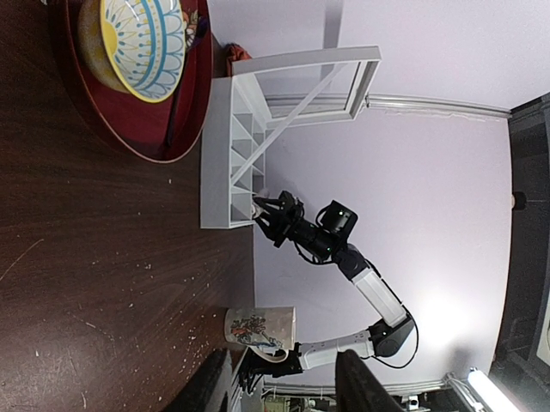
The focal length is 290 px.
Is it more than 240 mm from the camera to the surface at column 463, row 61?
Yes.
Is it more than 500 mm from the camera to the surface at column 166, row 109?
No.
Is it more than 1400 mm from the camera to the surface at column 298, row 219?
No.
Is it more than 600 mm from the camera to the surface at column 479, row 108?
Yes.
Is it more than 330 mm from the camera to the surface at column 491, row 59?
Yes.
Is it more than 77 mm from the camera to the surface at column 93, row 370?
Yes.
